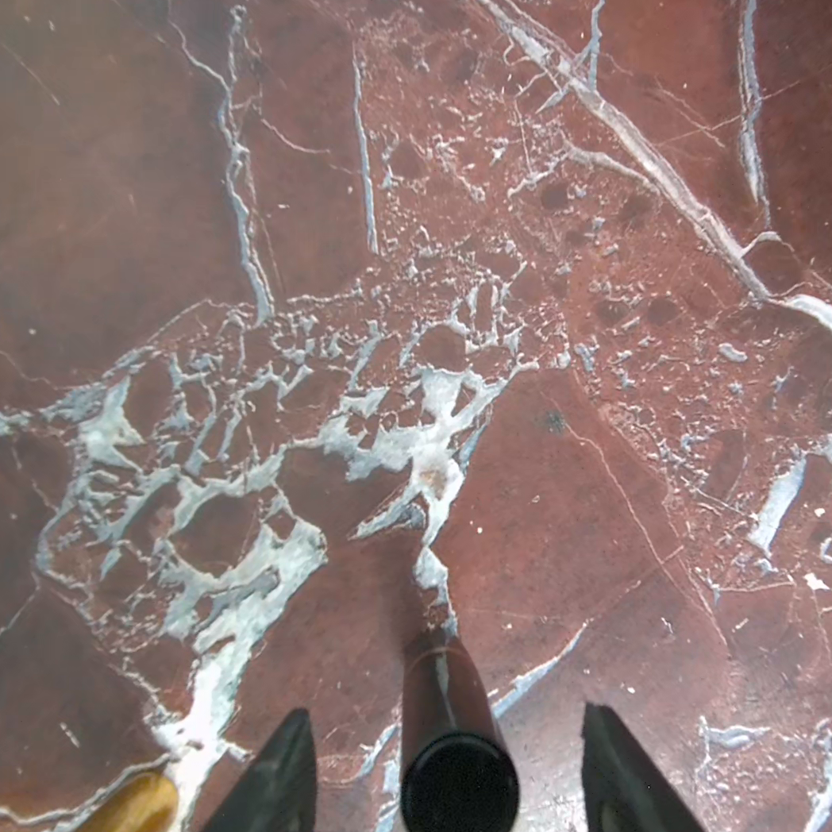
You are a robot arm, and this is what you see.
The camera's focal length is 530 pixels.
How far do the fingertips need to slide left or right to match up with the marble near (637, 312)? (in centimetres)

Right 6.5 cm.

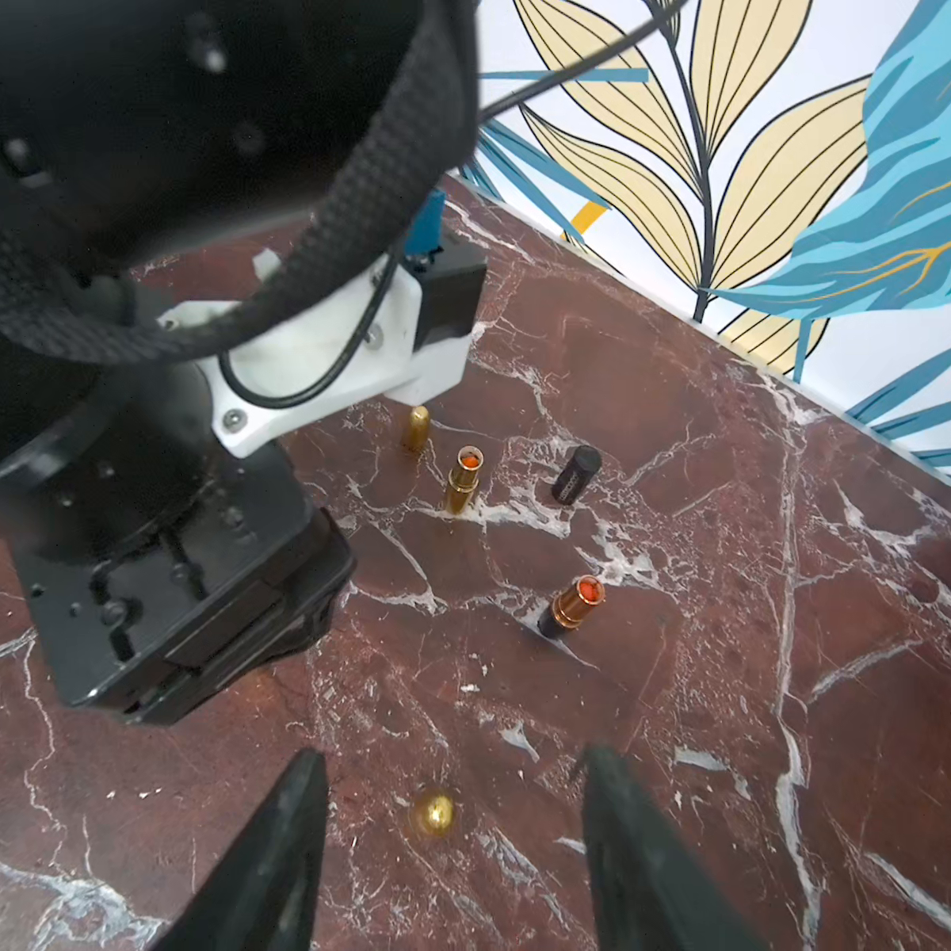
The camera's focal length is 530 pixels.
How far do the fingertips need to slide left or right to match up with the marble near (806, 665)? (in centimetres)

Right 24.4 cm.

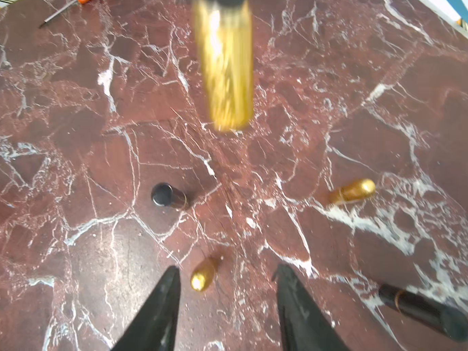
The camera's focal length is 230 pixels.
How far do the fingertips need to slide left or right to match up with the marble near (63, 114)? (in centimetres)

Left 22.9 cm.

